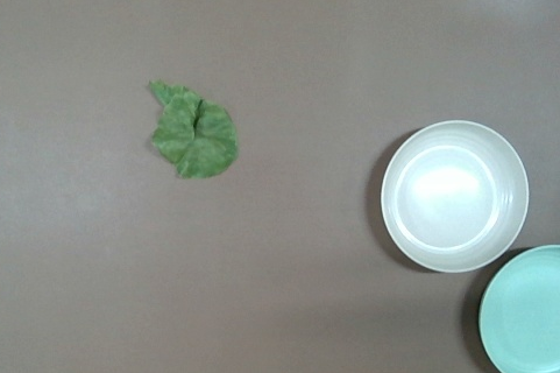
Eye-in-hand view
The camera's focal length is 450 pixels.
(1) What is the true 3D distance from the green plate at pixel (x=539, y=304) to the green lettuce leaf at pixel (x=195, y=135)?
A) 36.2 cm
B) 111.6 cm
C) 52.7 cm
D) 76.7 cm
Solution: C) 52.7 cm
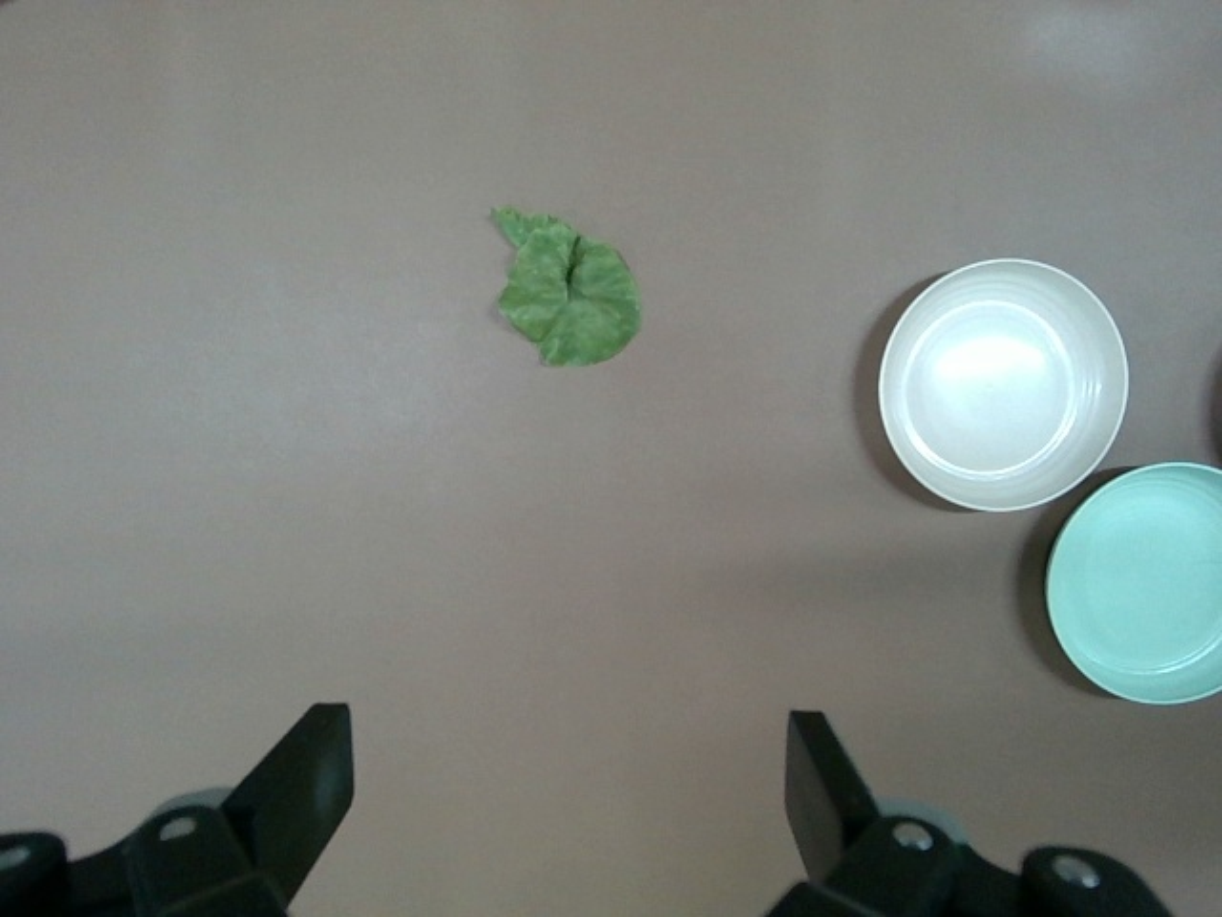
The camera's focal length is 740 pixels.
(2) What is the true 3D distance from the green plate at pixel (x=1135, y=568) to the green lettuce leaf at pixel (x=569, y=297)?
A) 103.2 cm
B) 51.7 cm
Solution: B) 51.7 cm
